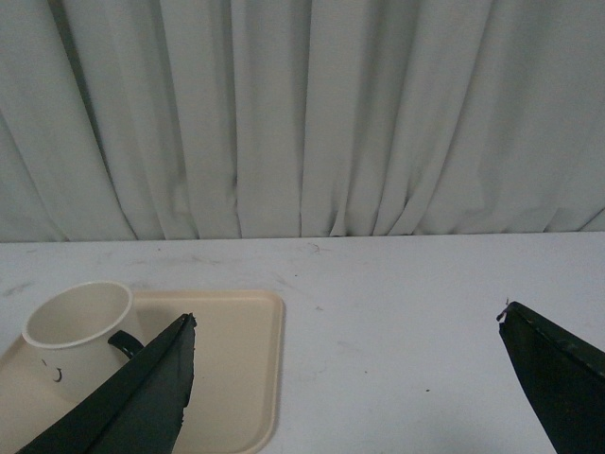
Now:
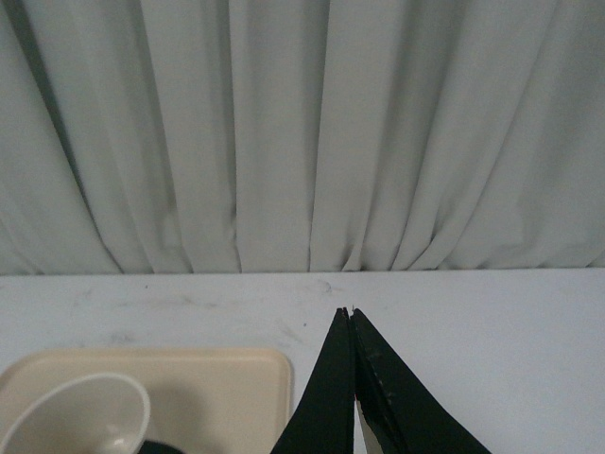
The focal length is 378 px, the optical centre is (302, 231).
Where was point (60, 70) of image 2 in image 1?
[92, 59]
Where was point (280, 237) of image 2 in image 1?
[274, 204]
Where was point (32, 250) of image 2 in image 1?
[61, 217]
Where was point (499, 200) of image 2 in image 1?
[461, 170]
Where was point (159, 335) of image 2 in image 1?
[171, 284]
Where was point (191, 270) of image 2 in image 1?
[197, 237]
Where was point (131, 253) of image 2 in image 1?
[146, 219]
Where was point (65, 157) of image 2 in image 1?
[93, 133]
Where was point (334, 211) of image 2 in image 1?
[320, 179]
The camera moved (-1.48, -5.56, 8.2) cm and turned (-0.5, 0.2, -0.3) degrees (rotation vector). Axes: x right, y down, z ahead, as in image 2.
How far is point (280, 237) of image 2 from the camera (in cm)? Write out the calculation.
Same point in image 1: (274, 204)
Lens distortion: small
With the camera's turn undone = (274, 204) rotated by (0.5, -0.2, 0.3) degrees = (273, 201)
Disparity in y = 201 - 237 = -36 px
Pixels from centre = 201 - 231 = -30 px
Depth = (focal length * move down - pixels from centre * move ahead) / disparity = (378 * (-5.56) - (-30) * 8.2) / (-36) = (-2101.68 - (-246)) / (-36) = -1855.68 / (-36) = 51.5 cm
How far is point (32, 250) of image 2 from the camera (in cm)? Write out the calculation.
Same point in image 1: (61, 217)
Lens distortion: small
With the camera's turn undone = (61, 217) rotated by (0.5, -0.2, 0.3) degrees = (59, 212)
Disparity in y = 212 - 250 = -38 px
Pixels from centre = 212 - 231 = -19 px
Depth = (focal length * move down - pixels from centre * move ahead) / disparity = (378 * (-5.56) - (-19) * 8.2) / (-38) = (-2101.68 - (-155.8)) / (-38) = -1945.88 / (-38) = 51.2 cm
